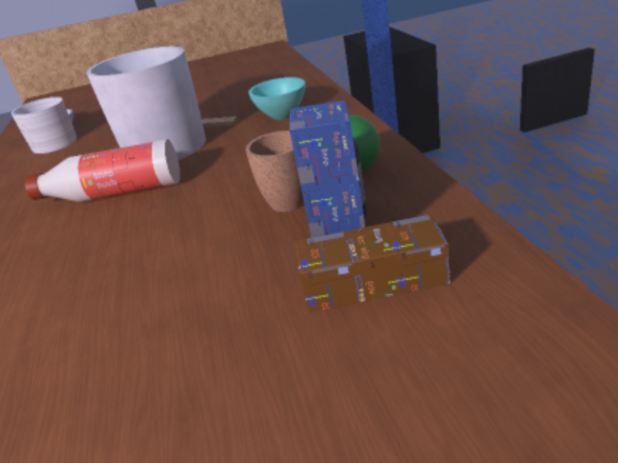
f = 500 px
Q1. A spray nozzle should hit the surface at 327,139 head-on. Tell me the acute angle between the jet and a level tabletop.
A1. 0°

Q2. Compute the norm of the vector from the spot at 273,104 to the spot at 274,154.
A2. 19.7cm

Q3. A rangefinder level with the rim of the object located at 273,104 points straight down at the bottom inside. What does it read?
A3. 3.7cm

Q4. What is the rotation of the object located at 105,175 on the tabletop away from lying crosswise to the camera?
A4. 5°

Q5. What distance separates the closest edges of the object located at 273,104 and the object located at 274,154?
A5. 18.9cm

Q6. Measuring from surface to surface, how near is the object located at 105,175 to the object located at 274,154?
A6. 12.4cm

